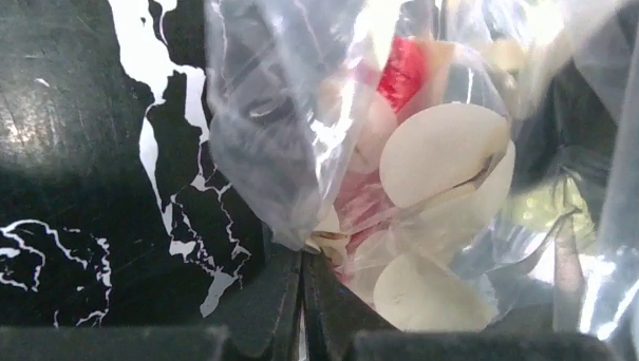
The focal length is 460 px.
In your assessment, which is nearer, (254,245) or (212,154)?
(212,154)

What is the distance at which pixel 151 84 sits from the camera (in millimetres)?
96

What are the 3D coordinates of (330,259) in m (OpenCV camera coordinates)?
(0.003, 0.022, 0.128)

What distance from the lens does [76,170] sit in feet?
0.285

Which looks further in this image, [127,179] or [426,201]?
[426,201]

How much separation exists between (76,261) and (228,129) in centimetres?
4.7

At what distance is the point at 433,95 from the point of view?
0.115 meters

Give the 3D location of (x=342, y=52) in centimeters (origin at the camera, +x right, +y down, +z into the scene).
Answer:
(0.6, -3.1, 11.3)

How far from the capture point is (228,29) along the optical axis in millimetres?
109

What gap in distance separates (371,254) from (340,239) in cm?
1.1

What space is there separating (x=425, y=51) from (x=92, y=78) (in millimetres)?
76

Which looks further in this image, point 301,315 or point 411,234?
point 411,234

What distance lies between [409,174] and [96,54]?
0.258 feet

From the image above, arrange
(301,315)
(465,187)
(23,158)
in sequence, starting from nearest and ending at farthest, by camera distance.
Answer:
(23,158) → (301,315) → (465,187)

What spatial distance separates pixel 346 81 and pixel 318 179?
0.026m

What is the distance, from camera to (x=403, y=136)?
0.117 metres

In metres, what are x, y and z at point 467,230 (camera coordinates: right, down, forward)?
(0.041, 0.014, 0.128)

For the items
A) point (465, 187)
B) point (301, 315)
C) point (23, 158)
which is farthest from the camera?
point (465, 187)

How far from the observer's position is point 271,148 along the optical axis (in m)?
0.121

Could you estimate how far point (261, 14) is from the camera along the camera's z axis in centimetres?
11.3

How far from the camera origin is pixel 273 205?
0.419ft

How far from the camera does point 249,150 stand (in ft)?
0.397
